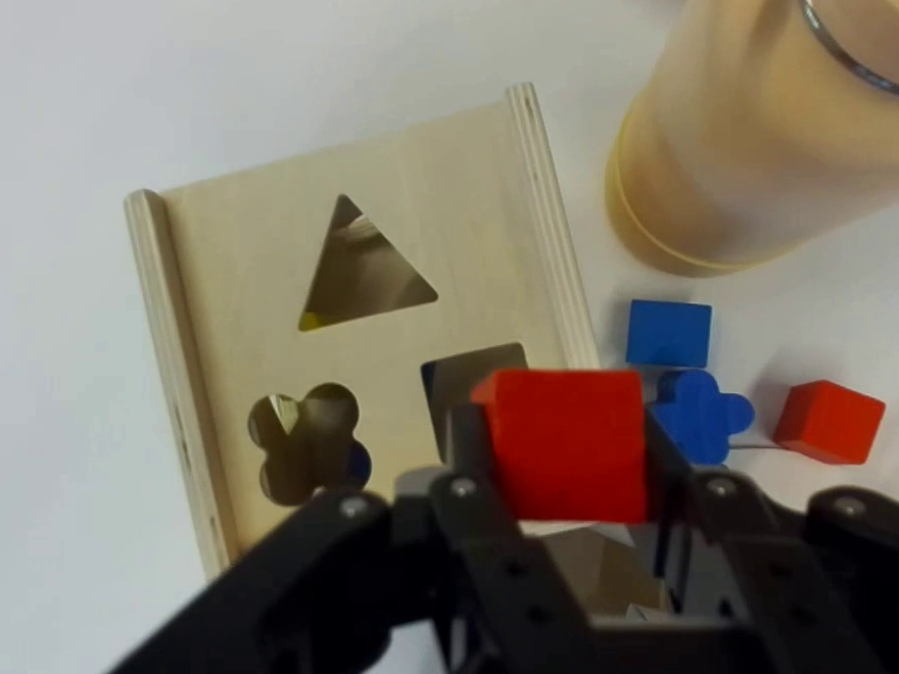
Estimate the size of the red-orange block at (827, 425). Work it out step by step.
Real span ≈ 3.4 cm
Opposite edges: (815, 459), (843, 386)
Span in the image = √((843 − 815)² + (459 − 386)²) = 78 px
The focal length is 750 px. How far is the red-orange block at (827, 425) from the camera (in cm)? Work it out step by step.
Distance from the camera = focal length × real span ÷ span in the image = 750 × 3.4 ÷ 78 = 32.7 cm
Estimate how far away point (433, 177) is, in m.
0.248
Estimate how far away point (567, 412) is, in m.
0.149
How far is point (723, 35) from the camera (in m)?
0.178
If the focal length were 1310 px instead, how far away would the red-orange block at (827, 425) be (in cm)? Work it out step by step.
Distance from the camera = focal length × real span ÷ span in the image = 1310 × 3.4 ÷ 78 = 57.1 cm
